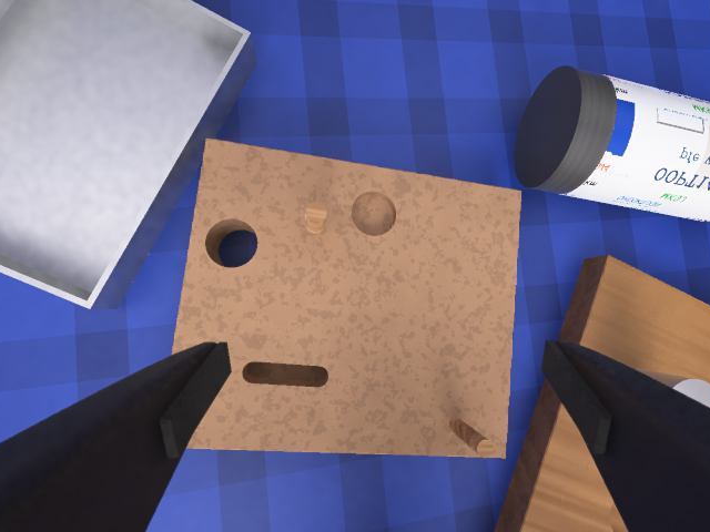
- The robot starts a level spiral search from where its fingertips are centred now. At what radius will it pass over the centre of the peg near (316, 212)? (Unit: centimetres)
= 4.7
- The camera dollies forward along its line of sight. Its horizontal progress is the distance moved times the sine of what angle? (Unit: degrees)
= 9
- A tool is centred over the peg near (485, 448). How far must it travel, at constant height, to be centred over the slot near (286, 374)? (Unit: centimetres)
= 6.8
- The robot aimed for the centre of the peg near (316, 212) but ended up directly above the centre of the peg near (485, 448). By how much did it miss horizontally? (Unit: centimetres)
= 9.5
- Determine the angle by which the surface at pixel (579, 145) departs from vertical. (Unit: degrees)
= 54
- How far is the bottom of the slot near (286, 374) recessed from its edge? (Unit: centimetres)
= 1.2
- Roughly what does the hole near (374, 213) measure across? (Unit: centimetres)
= 1.8
